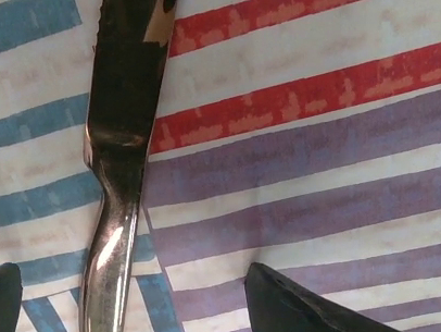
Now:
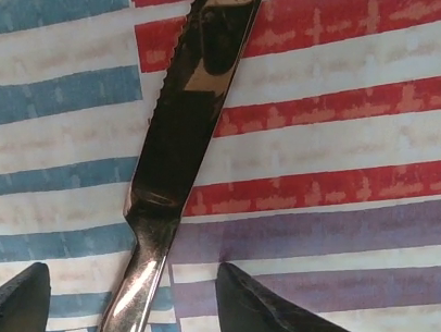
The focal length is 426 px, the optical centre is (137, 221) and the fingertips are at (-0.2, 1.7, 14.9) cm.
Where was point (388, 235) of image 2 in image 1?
[378, 141]
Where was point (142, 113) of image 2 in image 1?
[85, 40]
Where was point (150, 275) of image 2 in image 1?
[125, 225]
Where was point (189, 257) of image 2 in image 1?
[164, 198]
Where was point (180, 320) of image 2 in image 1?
[166, 269]
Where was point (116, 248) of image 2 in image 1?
[84, 200]
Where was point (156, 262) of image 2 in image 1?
[129, 209]
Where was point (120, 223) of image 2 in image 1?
[83, 172]
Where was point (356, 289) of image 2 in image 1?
[350, 206]
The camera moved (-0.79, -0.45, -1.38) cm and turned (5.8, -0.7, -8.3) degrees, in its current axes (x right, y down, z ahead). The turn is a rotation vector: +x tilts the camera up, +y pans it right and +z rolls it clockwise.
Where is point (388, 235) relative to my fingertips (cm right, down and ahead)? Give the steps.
Match in image 1: (378, 141)
Lens distortion: small
With the camera's turn undone = (378, 141) rotated by (-5.8, 0.7, 8.3) degrees = (388, 220)
Disparity in y = 220 - 235 = -15 px
Pixels from centre = 220 - 221 = -1 px
Depth = (focal length * move down - pixels from centre * move ahead) / disparity = (426 * (-0.45) - (-1) * (-1.38)) / (-15) = (-191.7 - 1.38) / (-15) = -193.08 / (-15) = 12.9 cm
Right of the camera = (x - centre x) * depth / focal length = (388 - 137) * 12.9 / 426 = 7.6 cm
Down from the camera = (y - centre y) * depth / focal length = (235 - 221) * 12.9 / 426 = 0.4 cm
From the fingertips = (right, down, depth) - fingertips = (7.6, 0.4, 12.9) - (-0.2, 1.7, 14.9) = (7.8, -1.3, -2.0) cm
Between the fingers? no
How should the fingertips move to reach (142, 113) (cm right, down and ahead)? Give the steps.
Match in image 1: (85, 40)
Lens distortion: small
With the camera's turn undone = (85, 40) rotated by (-5.8, 0.7, 8.3) degrees = (115, 84)
Disparity in y = 84 - 113 = -29 px
Pixels from centre = 84 - 221 = -137 px
Depth = (focal length * move down - pixels from centre * move ahead) / disparity = (426 * (-0.45) - (-137) * (-1.38)) / (-29) = (-191.7 - 189.06) / (-29) = -380.76 / (-29) = 13.1 cm
Right of the camera = (x - centre x) * depth / focal length = (142 - 137) * 13.1 / 426 = 0.2 cm
Down from the camera = (y - centre y) * depth / focal length = (113 - 221) * 13.1 / 426 = -3.3 cm
From the fingertips = (right, down, depth) - fingertips = (0.2, -3.3, 13.1) - (-0.2, 1.7, 14.9) = (0.4, -5.0, -1.8) cm
Between the fingers? no
